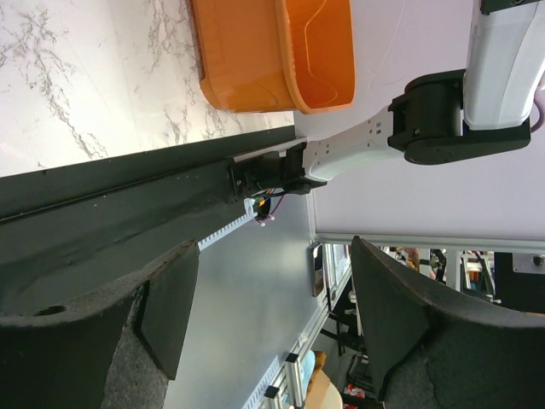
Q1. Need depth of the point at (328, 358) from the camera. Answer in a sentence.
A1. Looking through the camera, the point at (328, 358) is about 363.1 cm away.

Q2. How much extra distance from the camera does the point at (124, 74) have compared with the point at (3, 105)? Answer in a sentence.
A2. Behind the point at (3, 105), at a greater camera distance, sits the point at (124, 74), by 11.0 cm.

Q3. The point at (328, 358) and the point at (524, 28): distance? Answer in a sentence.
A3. From the point at (328, 358) to the point at (524, 28) it is 388.7 cm.

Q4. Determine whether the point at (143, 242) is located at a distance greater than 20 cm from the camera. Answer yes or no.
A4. yes

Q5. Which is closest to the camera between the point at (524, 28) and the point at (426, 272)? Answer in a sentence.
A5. Of the point at (524, 28) and the point at (426, 272), nearest the camera position is the point at (524, 28).

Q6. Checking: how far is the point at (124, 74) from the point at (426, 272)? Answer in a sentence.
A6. The direct distance between the point at (124, 74) and the point at (426, 272) works out to 95.2 cm.

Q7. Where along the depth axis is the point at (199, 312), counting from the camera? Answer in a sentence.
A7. The range from the camera to the point at (199, 312) is 52.9 cm.

